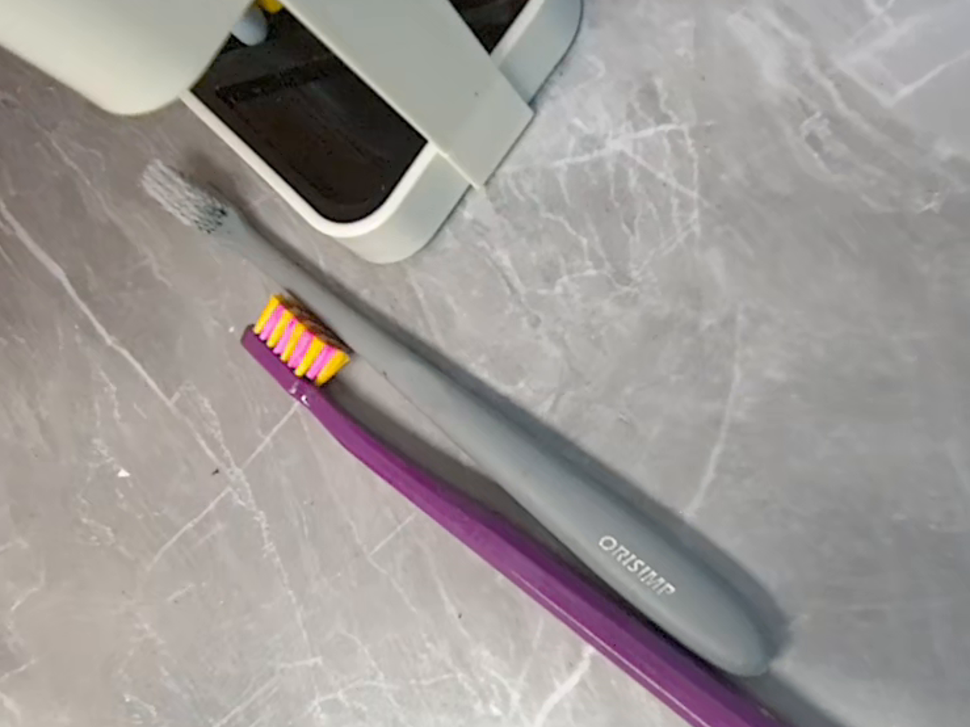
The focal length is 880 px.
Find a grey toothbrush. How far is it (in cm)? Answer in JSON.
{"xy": [603, 529], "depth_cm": 19.1}
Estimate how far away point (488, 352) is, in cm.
20.7
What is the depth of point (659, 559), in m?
0.186
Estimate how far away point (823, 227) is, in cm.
18.7
